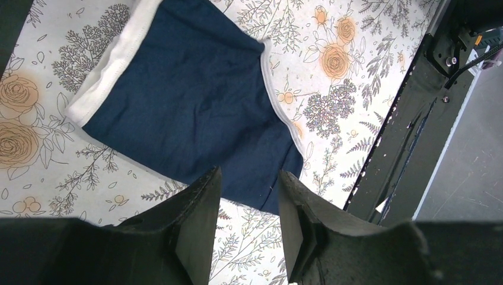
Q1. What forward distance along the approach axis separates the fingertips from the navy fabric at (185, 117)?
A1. 9.4 cm

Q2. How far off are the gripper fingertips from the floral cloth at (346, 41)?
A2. 24.5 cm

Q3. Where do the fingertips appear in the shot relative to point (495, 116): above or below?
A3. Below

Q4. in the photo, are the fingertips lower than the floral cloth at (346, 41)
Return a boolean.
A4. True

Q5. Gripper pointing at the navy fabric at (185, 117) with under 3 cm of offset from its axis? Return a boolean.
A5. False

